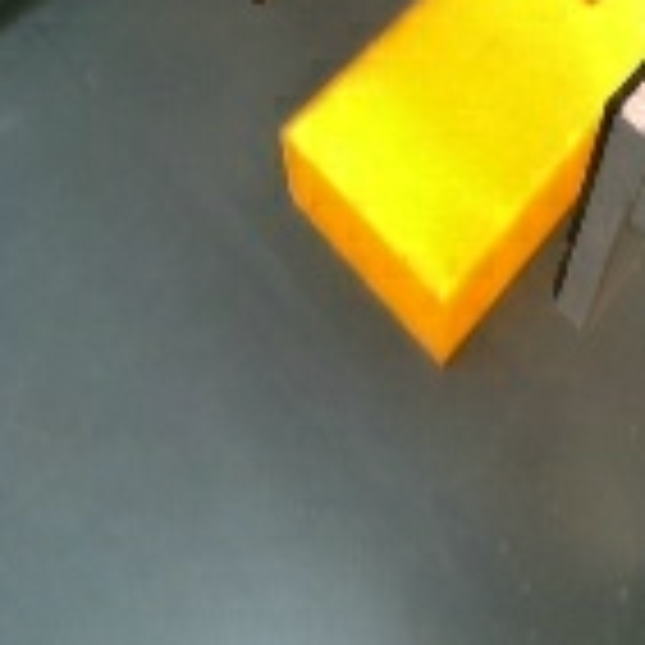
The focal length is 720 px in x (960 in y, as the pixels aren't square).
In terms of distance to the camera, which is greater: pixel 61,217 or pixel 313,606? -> pixel 61,217
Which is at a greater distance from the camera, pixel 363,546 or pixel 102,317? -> pixel 102,317
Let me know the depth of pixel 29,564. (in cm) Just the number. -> 15.3
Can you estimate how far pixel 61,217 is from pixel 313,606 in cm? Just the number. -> 10.2
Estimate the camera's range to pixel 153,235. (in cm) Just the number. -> 18.4
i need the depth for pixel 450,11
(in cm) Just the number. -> 17.5
